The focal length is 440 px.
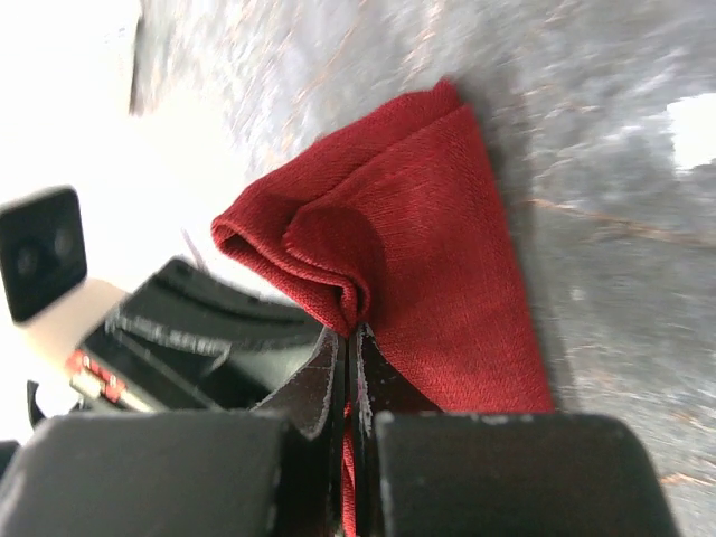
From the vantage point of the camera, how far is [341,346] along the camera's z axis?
11.8 centimetres

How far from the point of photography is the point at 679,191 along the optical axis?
0.10 meters

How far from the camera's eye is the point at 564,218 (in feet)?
0.40

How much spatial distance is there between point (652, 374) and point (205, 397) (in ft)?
0.46

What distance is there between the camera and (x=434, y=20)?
13.5 centimetres

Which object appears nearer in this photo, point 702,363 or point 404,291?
point 702,363

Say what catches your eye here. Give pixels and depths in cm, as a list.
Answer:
- cloth (425, 270): 13.6 cm

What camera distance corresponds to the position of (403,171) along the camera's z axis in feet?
0.42

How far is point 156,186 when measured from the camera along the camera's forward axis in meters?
0.64

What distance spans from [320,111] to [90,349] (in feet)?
0.46

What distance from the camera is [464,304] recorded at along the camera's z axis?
0.14 meters

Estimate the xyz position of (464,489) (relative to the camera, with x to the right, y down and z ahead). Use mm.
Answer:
(8, 15, 30)

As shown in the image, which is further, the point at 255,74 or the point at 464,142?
the point at 255,74

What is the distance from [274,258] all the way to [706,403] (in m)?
0.12

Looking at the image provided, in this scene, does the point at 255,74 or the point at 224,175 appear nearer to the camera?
the point at 255,74

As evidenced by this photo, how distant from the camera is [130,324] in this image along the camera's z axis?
146 millimetres

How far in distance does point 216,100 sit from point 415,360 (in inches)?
10.09

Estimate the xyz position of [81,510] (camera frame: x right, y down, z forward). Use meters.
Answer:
(-0.019, 0.017, 0.030)
